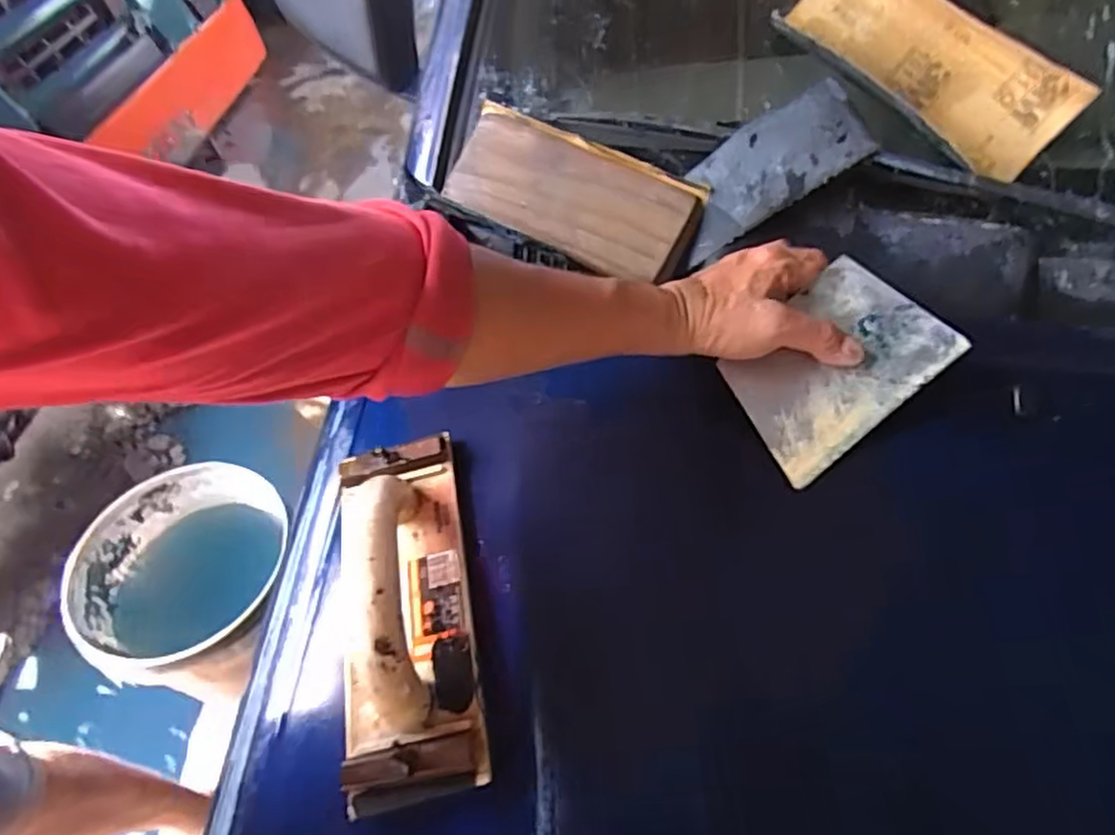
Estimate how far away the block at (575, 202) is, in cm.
62.9
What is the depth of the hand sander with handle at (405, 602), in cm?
41.9
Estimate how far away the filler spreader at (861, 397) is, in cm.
47.3
